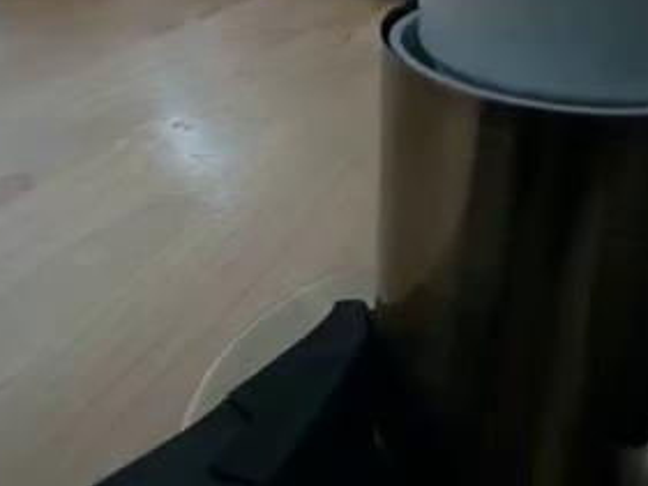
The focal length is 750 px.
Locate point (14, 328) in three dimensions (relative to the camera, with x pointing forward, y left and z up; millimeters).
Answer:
(163, 61, -17)

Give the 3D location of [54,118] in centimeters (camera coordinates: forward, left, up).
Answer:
(24.5, 8.2, 3.9)

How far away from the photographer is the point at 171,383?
15.2 centimetres

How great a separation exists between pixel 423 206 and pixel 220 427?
0.094ft

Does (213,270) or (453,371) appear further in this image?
(213,270)

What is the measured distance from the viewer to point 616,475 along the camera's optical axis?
0.091 metres

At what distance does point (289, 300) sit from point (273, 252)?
22mm

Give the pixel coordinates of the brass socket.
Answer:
(552,316)

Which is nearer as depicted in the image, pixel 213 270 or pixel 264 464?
pixel 264 464

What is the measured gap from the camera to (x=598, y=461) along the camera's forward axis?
0.088 meters

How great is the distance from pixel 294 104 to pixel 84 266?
0.365 ft

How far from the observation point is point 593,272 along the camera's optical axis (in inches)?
2.81

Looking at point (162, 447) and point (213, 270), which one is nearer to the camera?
point (162, 447)

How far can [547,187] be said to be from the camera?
67mm

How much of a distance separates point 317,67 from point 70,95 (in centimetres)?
9.1

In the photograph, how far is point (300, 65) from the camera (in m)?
0.299

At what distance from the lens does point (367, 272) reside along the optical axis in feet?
0.605

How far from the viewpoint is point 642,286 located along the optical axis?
7.4 centimetres
